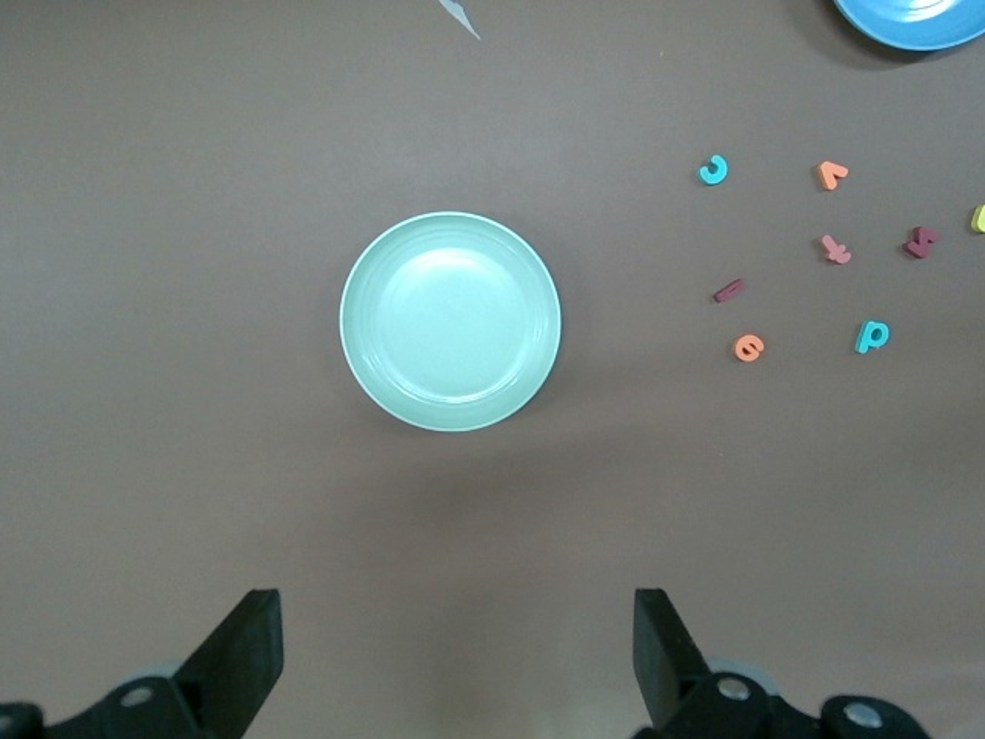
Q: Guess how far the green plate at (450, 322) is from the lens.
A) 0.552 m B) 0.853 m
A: A)
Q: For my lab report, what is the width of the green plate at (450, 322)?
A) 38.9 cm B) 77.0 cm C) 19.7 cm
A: C)
